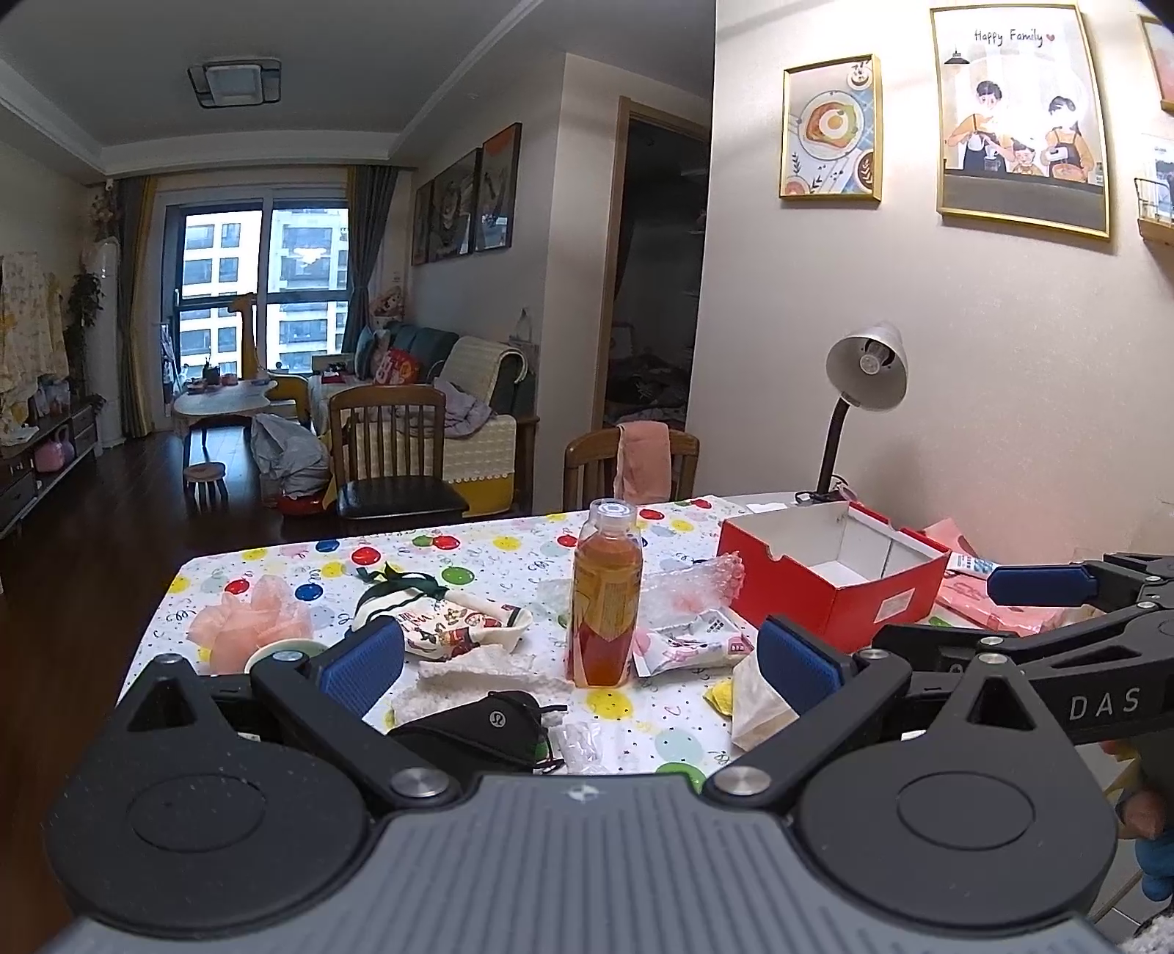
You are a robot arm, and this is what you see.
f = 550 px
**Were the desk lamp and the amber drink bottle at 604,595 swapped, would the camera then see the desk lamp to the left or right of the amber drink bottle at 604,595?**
left

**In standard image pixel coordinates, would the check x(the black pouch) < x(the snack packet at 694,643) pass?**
yes

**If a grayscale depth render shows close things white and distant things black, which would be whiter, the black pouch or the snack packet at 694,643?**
the black pouch

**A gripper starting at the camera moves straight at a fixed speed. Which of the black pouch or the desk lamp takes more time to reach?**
the desk lamp

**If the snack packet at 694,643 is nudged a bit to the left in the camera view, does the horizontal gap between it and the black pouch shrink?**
yes

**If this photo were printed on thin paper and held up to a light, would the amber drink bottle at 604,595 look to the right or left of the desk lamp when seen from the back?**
right

